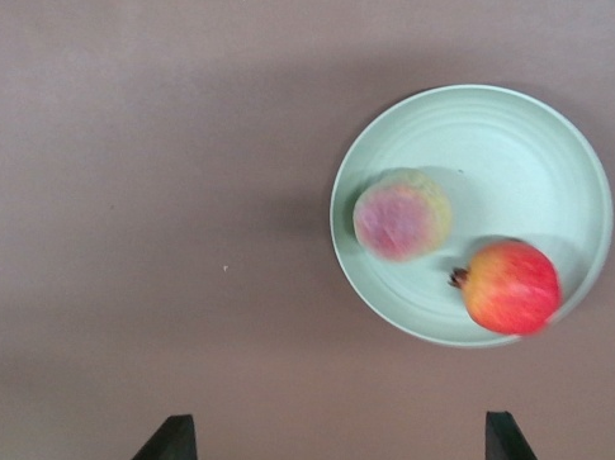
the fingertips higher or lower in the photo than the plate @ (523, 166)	lower
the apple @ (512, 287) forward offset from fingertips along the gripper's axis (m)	0.204
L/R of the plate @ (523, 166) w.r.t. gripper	right
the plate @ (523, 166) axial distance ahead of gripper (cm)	24.5
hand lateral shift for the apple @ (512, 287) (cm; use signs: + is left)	-11.7
